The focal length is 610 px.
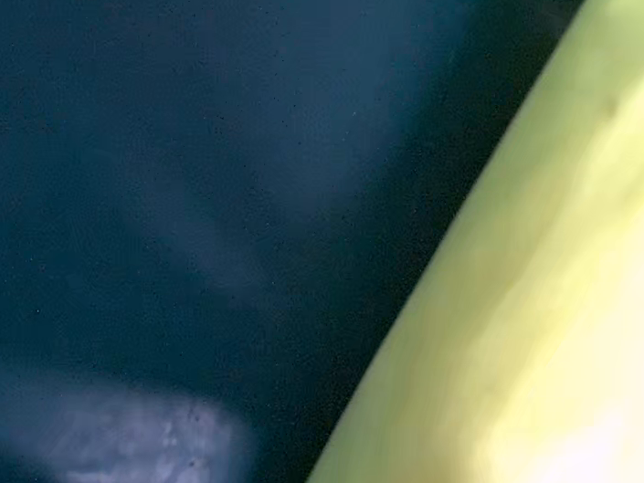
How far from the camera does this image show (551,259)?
8.3 centimetres

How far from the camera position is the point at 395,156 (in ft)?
0.297

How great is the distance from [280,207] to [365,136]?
15 millimetres

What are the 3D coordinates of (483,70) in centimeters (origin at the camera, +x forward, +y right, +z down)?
(9.1, 2.4, -2.4)

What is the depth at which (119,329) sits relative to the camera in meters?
0.081

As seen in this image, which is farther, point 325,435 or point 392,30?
point 325,435

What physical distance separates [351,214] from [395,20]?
1.03 inches

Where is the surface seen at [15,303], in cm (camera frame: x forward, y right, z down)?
(7.4, -3.7, 0.7)

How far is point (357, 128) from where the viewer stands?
0.281ft

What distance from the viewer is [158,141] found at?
74 mm

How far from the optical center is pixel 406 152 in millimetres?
91

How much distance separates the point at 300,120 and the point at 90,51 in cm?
2.7

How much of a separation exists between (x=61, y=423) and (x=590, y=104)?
8.1cm

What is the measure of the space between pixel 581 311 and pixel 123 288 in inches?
2.43

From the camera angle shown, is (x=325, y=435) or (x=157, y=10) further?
(x=325, y=435)

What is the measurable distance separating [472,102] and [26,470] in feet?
0.261

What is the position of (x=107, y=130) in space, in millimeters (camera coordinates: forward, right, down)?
(71, -25, -12)

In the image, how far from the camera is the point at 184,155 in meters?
0.076

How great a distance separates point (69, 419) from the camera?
0.271 feet

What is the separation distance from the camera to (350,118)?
0.277ft
